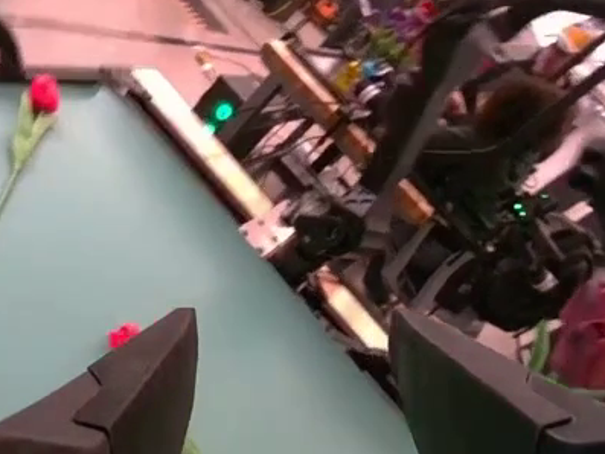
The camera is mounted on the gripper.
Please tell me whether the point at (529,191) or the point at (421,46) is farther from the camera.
The point at (529,191).
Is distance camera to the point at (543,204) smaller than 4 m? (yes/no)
Yes.
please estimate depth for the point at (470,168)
About 1.74 m.
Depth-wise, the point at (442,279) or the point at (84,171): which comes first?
The point at (84,171).
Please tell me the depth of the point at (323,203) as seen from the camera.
About 0.62 m.
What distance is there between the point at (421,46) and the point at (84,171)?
About 0.40 m.
